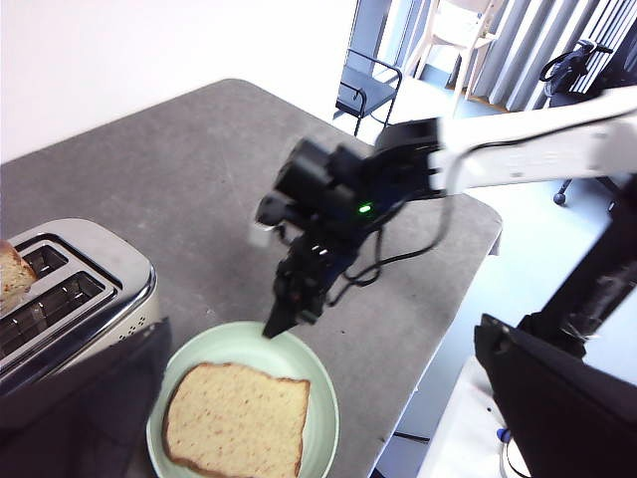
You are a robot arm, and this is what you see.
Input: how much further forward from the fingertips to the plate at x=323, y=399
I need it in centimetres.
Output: 32.2
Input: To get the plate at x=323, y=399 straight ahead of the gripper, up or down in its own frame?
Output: down
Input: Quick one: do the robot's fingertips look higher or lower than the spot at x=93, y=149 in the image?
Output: lower
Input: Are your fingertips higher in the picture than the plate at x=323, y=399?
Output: yes
